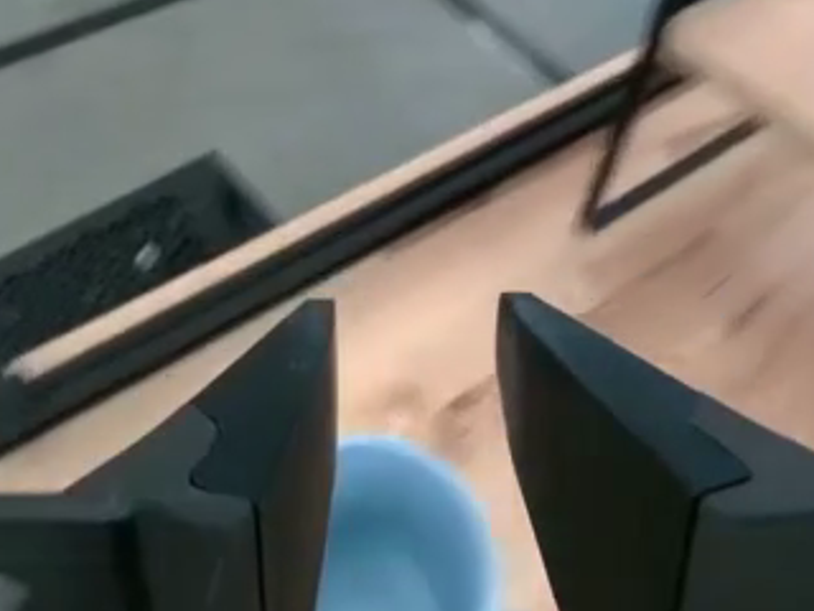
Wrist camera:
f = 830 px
The mug located at [390, 525] is located 9 inches from the end effector's fingertips.
